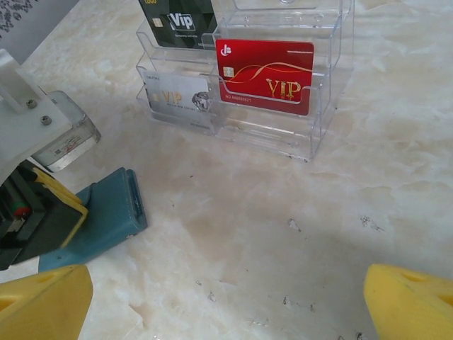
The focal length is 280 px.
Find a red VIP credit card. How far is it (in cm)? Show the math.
Location: (258, 70)
Endpoints: (262, 107), (265, 40)
Span in pixels = √((265 − 262)² + (107 − 40)²) = 67 px
Actual span ≈ 5.3 cm
Distance from the camera = focal length × actual span / span in pixels = 280 × 5.3 / 67 = 22.1 cm
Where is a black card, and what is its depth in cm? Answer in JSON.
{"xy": [180, 23], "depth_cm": 26.5}
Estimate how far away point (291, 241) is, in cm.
20.4
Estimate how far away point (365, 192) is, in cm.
20.2
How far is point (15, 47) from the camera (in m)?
0.576
